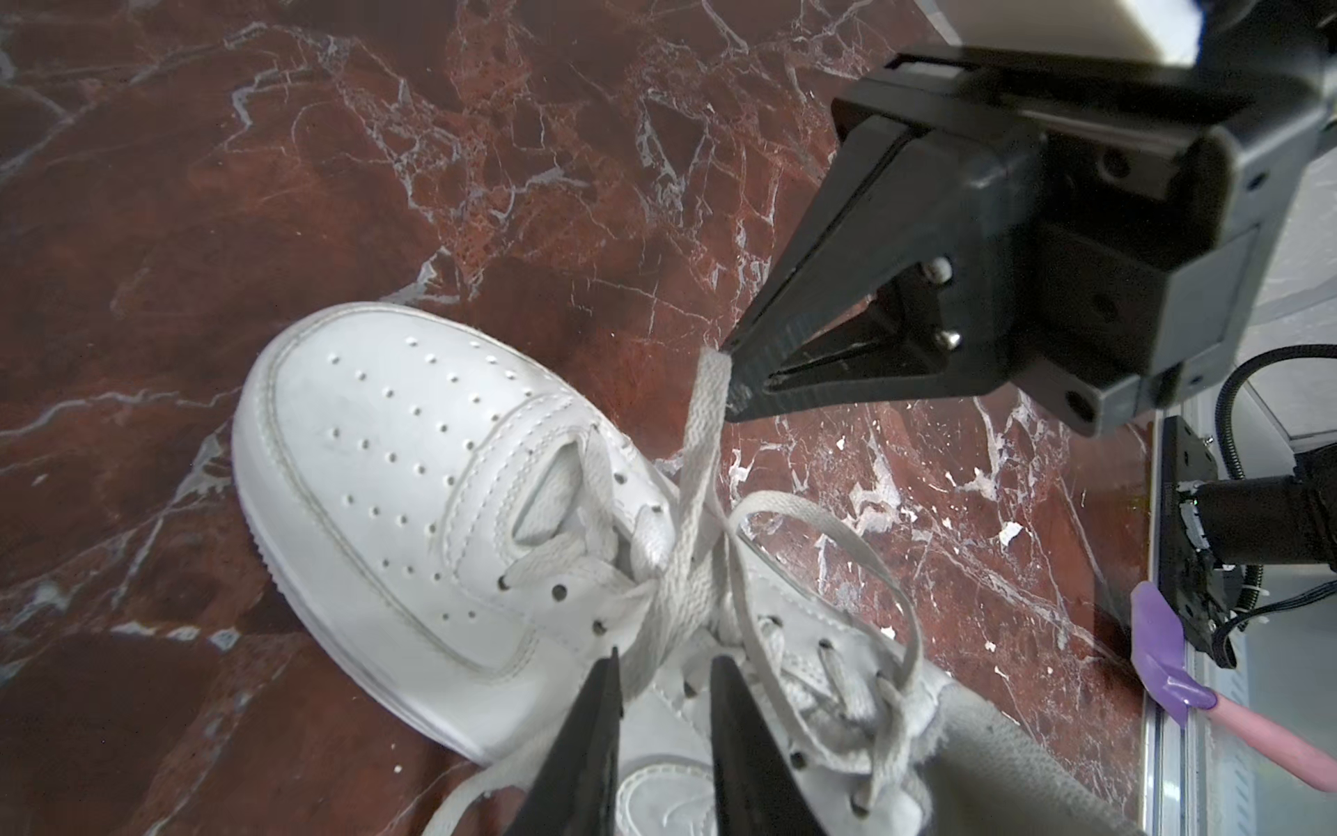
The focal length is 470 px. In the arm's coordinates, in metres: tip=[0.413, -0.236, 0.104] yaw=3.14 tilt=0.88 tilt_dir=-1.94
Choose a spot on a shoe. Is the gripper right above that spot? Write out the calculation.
Shoe: pixel (475, 538)
Going straight down, the gripper lands at: (638, 678)
Gap right in the picture: about -0.037 m
Gap up in the picture: about 0.029 m
Picture right, in the arm's axes = (cos(yaw), sin(yaw)) = (cos(3.14), sin(3.14)) = (-1.000, 0.002)
Picture up, in the arm's axes = (-sin(yaw), cos(yaw)) = (-0.002, -1.000)
Move = gap right * picture right + gap up * picture up = -0.037 * (-1.000, 0.002) + 0.029 * (-0.002, -1.000) = (0.037, -0.029) m
Goal = tip + move = (0.413, -0.236) + (0.037, -0.029) = (0.450, -0.265) m
Distance to move = sqrt(0.037^2 + (-0.029)^2) = 0.047 m
Lined up (within 0.02 m)? 0.047 >= 0.02, so no
